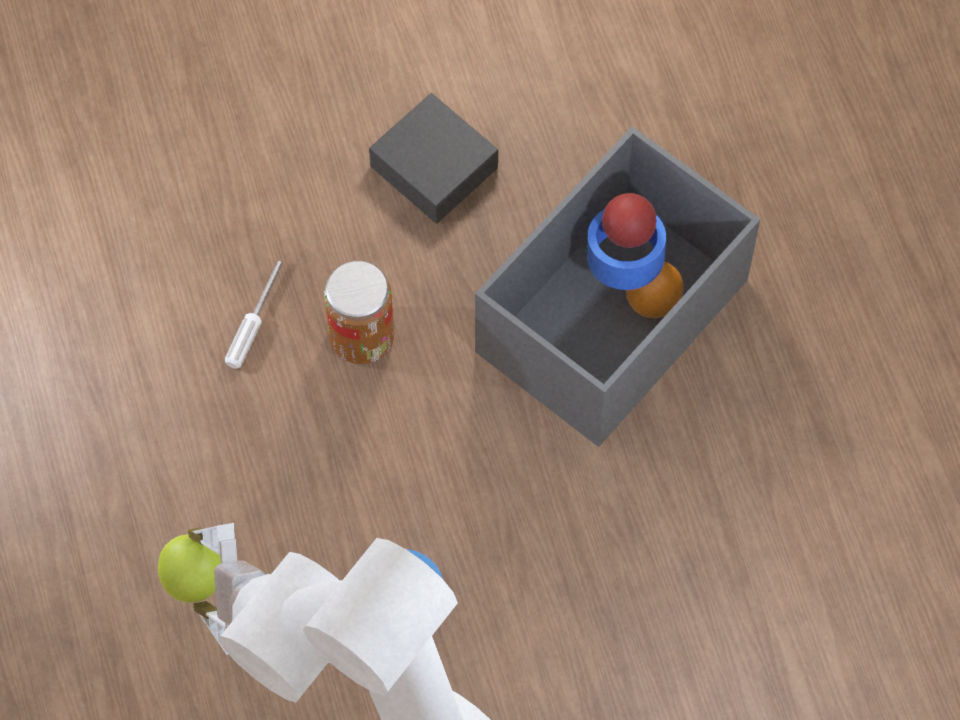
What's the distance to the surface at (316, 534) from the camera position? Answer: About 3.22 m
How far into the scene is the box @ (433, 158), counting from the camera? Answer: About 3.38 m
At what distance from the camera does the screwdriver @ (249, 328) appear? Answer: About 3.31 m
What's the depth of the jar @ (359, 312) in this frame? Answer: About 3.19 m
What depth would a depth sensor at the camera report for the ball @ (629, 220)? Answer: About 3.21 m
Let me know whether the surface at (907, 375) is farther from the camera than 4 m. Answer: No
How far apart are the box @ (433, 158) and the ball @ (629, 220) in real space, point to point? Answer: About 0.31 m
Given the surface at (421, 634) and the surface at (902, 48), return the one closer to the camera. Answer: The surface at (421, 634)
